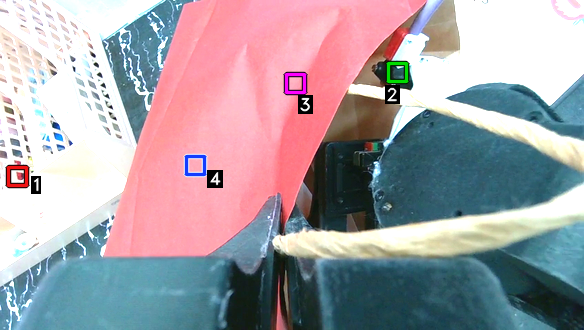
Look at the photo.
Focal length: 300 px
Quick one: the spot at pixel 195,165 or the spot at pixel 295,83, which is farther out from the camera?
The spot at pixel 195,165.
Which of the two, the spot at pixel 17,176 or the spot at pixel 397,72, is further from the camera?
The spot at pixel 17,176.
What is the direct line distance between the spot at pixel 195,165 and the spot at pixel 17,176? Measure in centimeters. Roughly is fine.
40 centimeters.
